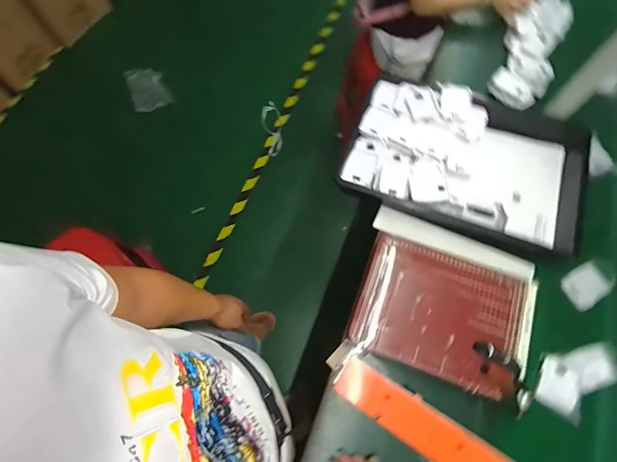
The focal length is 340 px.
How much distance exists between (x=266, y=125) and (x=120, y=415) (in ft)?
6.137

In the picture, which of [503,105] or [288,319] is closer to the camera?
[503,105]

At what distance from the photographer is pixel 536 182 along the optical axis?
0.860 metres

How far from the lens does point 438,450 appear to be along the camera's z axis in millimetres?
659

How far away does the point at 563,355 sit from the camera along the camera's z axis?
2.385 feet

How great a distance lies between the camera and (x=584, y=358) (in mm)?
720

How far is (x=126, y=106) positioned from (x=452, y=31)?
172.1cm

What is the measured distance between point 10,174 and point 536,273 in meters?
2.353

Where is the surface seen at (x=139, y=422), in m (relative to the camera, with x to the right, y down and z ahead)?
(-0.115, 0.130, 0.231)

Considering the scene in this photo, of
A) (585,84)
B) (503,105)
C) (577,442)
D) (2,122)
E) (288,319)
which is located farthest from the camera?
(2,122)

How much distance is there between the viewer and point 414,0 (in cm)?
103.2

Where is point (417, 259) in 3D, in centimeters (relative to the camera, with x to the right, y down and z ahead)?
(23.9, 6.2, 74.6)

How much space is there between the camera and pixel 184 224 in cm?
163.4

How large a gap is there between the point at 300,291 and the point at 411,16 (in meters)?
1.150

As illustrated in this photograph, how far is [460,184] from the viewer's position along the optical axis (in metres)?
0.840

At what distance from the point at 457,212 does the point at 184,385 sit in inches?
28.12

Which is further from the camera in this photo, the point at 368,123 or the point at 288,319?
the point at 288,319

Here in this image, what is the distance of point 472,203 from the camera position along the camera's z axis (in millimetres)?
834

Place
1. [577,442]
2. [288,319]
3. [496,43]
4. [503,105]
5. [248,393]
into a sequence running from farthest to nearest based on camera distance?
[288,319]
[496,43]
[503,105]
[577,442]
[248,393]

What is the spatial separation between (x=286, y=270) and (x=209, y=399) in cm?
125.2

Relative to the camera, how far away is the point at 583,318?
76.1 centimetres

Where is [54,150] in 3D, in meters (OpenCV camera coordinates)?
(-1.406, -0.449, 1.894)

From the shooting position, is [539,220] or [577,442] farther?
[539,220]
